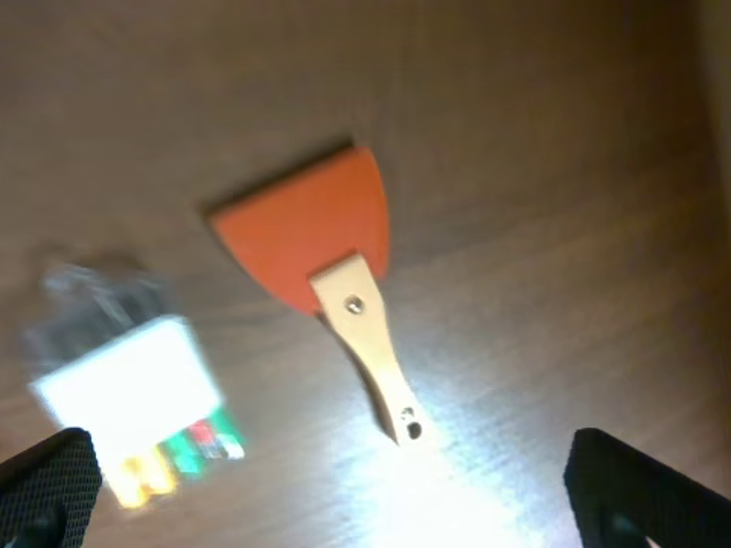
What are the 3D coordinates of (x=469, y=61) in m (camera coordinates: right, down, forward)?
(0.064, -0.133, 0.313)

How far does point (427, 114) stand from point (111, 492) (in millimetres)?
278

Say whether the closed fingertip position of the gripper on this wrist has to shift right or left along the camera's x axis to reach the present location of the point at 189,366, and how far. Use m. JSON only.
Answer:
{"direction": "left", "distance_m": 0.079}

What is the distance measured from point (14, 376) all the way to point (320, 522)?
0.190 m

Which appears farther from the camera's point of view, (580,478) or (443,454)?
(443,454)

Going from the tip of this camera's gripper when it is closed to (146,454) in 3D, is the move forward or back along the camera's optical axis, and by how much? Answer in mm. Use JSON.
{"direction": "forward", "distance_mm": 143}

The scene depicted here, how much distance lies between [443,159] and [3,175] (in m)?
0.240

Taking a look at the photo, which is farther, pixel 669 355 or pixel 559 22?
pixel 669 355

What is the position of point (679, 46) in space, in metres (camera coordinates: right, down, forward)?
(0.229, -0.167, 0.378)

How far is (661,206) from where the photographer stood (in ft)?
1.259

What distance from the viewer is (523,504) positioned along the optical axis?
1.168 ft

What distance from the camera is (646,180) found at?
376 mm

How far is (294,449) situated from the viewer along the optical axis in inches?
11.34

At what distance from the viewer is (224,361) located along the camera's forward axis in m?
0.268

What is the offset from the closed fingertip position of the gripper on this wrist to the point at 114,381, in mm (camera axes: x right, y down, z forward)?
(-110, 16, 128)

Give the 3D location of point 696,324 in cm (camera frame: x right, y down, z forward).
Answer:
(25.9, 4.0, 40.7)

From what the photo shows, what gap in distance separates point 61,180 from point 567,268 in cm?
31.7

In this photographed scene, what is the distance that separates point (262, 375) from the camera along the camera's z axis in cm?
27.7

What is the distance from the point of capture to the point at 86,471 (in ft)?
0.288

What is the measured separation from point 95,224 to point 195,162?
0.197 feet

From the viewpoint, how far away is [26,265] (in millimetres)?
228

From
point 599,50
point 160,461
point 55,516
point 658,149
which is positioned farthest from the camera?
point 658,149

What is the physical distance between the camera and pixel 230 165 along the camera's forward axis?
26.2cm

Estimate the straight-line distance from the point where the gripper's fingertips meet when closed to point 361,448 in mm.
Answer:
222

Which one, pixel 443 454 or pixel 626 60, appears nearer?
pixel 443 454

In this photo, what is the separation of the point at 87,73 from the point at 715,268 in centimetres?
45.9

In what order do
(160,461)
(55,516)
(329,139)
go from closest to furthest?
(55,516) < (160,461) < (329,139)
